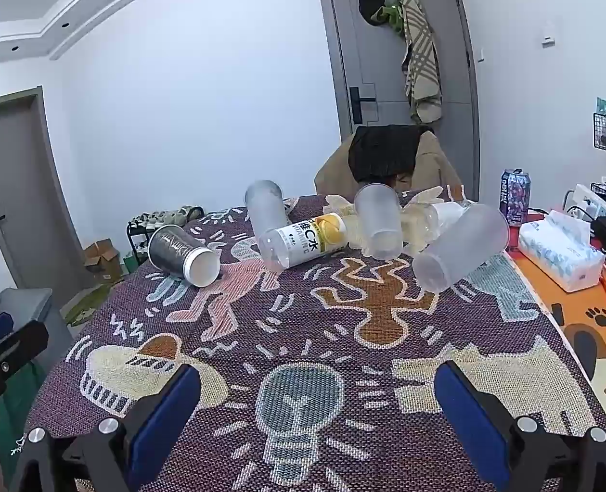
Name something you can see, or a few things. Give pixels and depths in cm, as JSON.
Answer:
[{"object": "dark jacket", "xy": [384, 152], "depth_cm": 104.0}, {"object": "yellow label", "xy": [304, 241], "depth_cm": 44.1}, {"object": "tissue pack", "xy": [560, 250], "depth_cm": 30.2}, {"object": "drink can", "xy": [515, 197], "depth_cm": 46.8}]

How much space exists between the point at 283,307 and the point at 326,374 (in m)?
0.128

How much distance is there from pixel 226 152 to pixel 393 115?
3.604 feet

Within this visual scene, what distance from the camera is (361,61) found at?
1521 millimetres

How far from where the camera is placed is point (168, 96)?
5.738 ft

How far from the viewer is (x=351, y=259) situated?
1.508 feet

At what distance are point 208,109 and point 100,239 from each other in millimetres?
1629

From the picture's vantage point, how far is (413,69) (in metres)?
1.387

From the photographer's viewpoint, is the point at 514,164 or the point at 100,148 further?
the point at 100,148

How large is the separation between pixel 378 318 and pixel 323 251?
16.3 centimetres

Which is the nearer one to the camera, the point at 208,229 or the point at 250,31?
the point at 208,229

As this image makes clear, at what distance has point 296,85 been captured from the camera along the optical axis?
165.3cm

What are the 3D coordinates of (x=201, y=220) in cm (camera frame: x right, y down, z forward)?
(-24.2, -6.5, 68.1)

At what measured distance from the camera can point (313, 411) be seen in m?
0.223

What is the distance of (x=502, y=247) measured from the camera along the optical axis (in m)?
0.362

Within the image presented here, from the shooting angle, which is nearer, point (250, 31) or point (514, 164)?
point (514, 164)

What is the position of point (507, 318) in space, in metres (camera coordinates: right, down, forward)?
(0.236, 0.077, 0.274)

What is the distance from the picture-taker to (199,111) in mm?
1784
